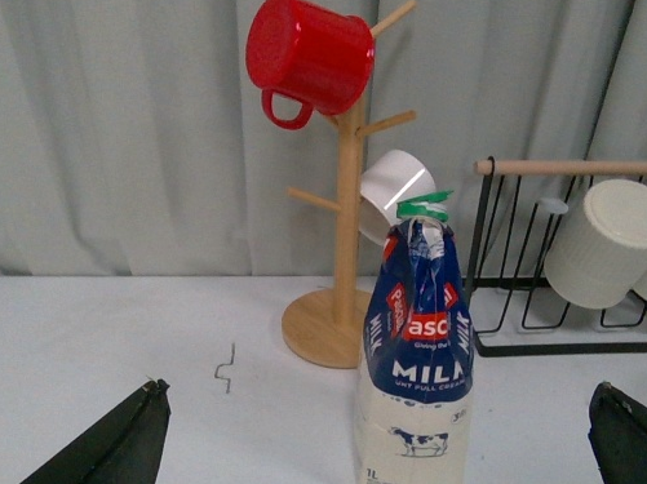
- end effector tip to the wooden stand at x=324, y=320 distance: 17 inches
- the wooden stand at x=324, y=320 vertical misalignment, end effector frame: Down by 9 inches
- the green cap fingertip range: 8 inches
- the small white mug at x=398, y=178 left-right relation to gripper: Right
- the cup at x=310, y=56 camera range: 14 inches
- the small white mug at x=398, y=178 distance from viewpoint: 19 inches
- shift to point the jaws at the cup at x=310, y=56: Left by 1 inch, then up by 1 inch
